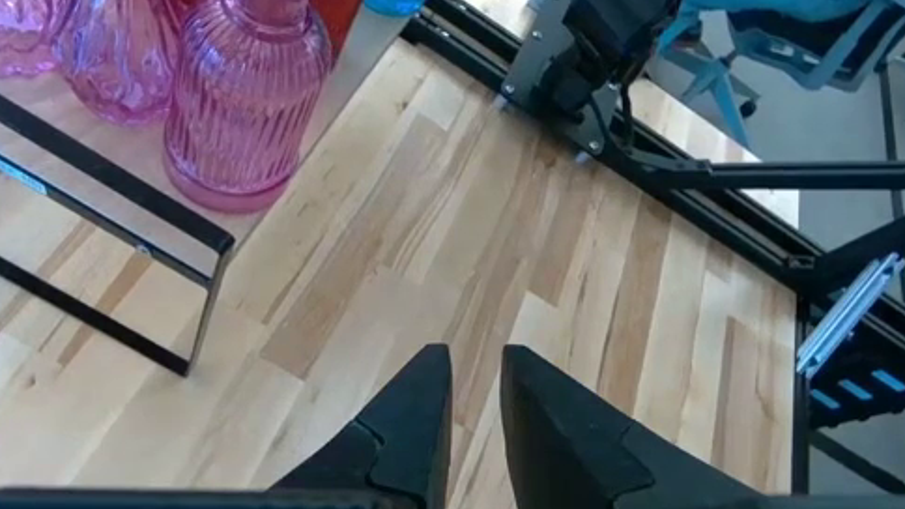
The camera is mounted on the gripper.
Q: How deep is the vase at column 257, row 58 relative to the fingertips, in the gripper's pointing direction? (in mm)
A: 149 mm
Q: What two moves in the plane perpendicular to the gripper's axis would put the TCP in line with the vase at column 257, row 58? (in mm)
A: Left 77 mm; up 51 mm
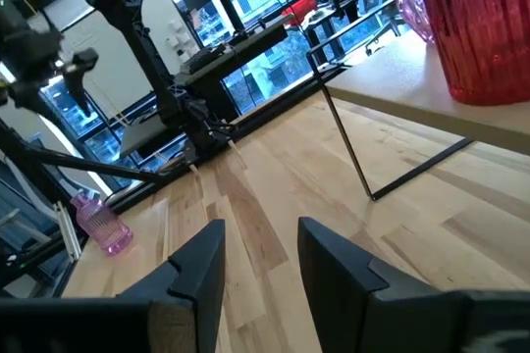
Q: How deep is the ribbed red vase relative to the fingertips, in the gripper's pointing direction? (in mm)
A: 54 mm
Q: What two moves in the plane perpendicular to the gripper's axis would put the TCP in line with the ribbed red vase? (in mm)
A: Right 99 mm; up 67 mm
